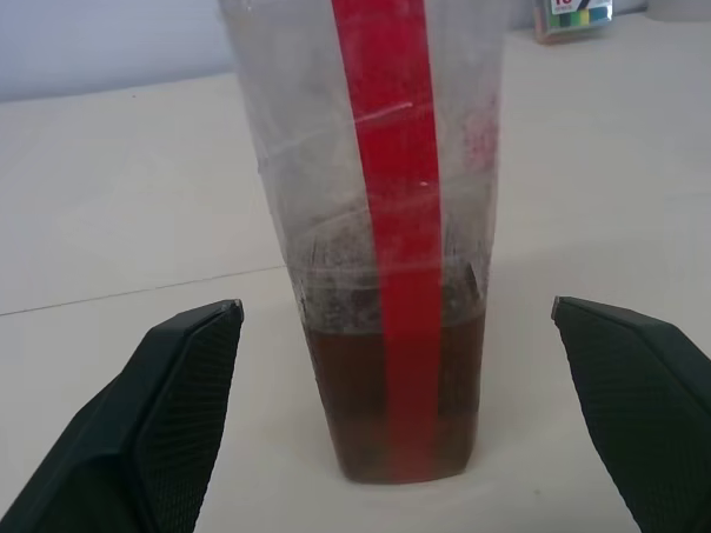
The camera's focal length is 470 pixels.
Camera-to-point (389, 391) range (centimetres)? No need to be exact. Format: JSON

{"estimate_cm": 12}

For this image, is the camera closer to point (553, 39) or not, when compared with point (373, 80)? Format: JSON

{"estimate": false}

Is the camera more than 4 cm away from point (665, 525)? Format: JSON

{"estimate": true}

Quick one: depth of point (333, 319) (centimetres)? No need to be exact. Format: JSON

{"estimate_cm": 11}

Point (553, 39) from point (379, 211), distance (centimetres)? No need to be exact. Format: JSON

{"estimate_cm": 50}

